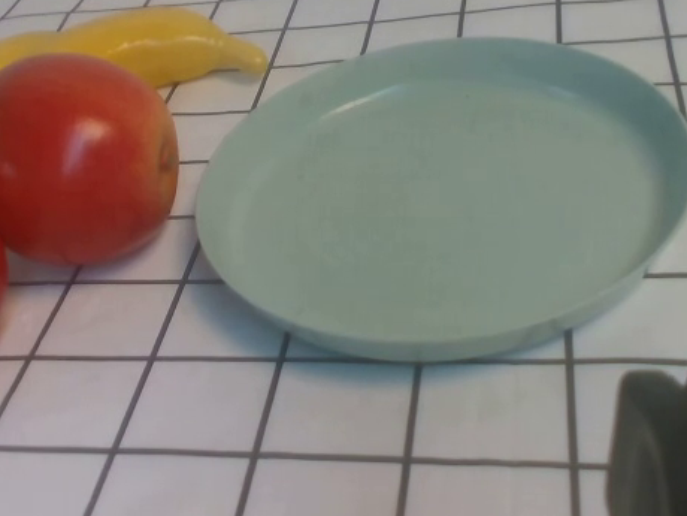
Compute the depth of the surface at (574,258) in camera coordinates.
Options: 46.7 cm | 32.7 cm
32.7 cm
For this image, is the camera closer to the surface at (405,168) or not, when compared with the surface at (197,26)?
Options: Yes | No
Yes
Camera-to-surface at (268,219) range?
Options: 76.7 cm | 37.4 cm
37.4 cm
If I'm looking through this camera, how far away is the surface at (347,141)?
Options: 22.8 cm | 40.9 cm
40.9 cm
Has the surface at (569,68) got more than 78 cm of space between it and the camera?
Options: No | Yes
No
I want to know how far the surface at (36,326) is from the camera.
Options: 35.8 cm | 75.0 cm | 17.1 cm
35.8 cm
